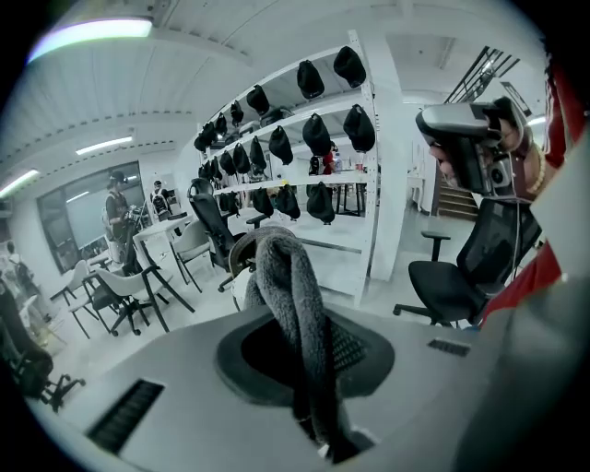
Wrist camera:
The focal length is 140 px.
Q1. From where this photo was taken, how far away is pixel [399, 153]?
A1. 33.4 in

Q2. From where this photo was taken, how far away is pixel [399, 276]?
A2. 50.4 in

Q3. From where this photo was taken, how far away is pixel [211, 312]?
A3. 43.6 in

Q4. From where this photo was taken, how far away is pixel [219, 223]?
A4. 39.4 in

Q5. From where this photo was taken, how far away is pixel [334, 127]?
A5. 37.4 in

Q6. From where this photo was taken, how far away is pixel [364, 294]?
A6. 45.8 in

